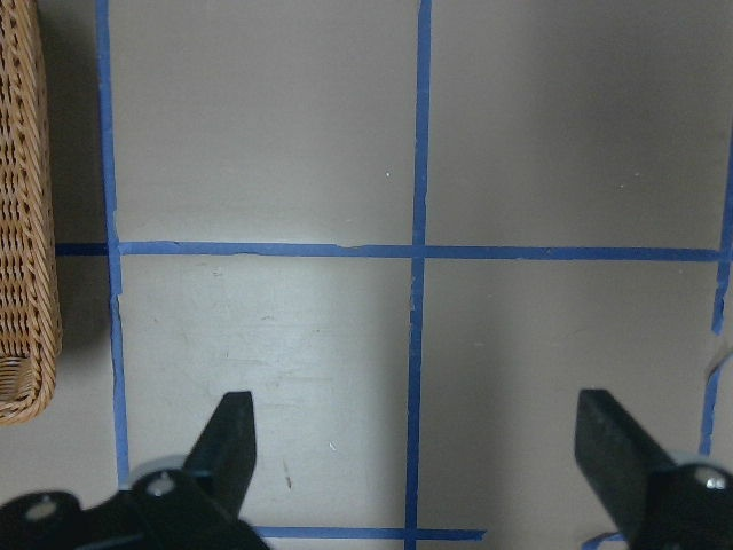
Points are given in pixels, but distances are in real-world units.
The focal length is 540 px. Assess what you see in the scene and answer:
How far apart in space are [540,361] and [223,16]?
35.7cm

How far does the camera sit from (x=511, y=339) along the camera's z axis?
426mm

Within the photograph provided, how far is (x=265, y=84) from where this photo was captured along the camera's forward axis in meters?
0.40

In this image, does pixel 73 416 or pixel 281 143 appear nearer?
pixel 281 143

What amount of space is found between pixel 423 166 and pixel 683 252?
21.3cm

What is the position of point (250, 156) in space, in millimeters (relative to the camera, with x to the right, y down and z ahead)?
(-95, -89, 408)

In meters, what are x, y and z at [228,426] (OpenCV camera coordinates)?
(-0.033, 0.035, 0.122)

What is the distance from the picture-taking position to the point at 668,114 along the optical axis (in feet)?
1.32

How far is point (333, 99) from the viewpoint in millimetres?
402

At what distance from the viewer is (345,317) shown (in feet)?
1.39

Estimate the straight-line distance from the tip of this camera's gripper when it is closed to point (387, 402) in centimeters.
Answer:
28.2

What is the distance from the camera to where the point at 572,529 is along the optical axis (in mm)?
447

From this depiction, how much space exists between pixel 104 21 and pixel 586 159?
0.38 meters

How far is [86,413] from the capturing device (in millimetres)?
436

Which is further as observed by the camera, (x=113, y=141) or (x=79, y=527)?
(x=113, y=141)

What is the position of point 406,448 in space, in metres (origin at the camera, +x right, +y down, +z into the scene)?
(0.025, 0.144, 0.439)

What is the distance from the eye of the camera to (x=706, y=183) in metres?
0.41

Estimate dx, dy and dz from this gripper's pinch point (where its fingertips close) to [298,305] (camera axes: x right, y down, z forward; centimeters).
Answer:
(-7.3, -1.3, 26.4)

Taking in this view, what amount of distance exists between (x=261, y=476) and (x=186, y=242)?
200 mm

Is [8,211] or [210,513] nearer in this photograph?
[210,513]

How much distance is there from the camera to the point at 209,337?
0.43 m

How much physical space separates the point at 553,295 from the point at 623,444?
31.8 cm

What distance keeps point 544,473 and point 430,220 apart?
22.9 cm

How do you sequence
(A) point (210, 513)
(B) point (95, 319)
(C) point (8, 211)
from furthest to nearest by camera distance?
(B) point (95, 319), (C) point (8, 211), (A) point (210, 513)

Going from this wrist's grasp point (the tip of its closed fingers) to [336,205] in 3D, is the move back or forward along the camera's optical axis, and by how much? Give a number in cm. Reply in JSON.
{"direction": "forward", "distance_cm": 25.3}

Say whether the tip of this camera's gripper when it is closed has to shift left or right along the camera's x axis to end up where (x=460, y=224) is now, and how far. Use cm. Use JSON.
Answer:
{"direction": "right", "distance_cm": 5.4}

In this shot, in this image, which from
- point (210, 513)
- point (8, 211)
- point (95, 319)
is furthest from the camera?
point (95, 319)
